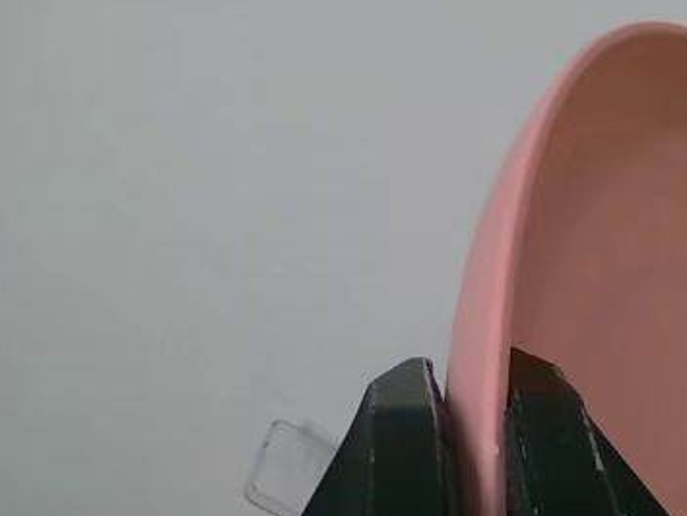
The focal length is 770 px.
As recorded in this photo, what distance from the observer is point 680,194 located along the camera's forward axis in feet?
0.516

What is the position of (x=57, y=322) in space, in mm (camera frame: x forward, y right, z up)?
(777, -287, -66)

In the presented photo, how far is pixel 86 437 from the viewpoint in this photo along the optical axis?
81.2 cm

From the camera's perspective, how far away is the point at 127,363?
30.70 inches

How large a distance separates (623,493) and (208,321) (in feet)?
2.337

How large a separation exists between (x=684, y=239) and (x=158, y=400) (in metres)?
0.700

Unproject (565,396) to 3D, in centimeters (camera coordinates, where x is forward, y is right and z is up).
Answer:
(7.3, 2.2, -1.4)

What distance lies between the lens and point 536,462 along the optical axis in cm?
6.5

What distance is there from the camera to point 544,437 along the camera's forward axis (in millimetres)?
68

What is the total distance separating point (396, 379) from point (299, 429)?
706mm

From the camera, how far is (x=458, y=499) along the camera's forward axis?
0.067 m

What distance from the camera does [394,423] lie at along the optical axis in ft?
0.232

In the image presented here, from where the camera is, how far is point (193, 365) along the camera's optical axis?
2.536 feet

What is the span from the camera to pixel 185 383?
2.560 ft

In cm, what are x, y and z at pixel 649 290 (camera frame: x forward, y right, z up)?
(14.6, 6.0, -0.6)
